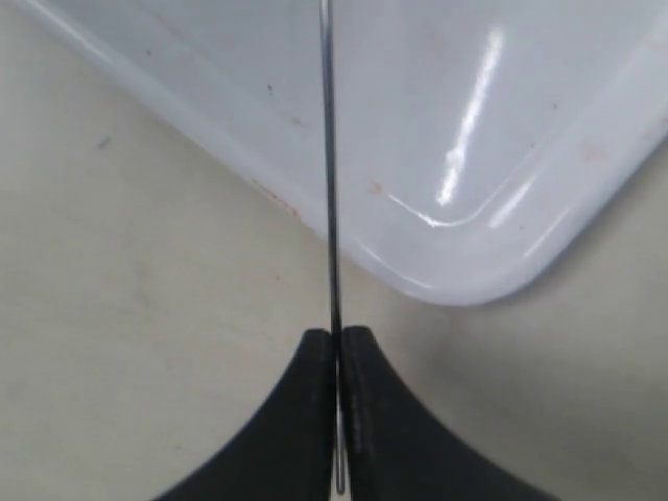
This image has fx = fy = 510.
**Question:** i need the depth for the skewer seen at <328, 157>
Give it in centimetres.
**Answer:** Around 13.9 cm.

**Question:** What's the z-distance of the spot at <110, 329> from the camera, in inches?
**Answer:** It's about 6.1 in away.

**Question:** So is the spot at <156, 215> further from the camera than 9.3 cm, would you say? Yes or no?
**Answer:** Yes.

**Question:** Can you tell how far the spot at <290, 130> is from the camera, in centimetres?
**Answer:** Somewhere near 13.7 cm.

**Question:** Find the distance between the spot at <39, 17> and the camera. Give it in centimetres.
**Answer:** The camera is 13.3 cm from the spot at <39, 17>.

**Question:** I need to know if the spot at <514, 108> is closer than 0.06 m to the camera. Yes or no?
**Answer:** No.

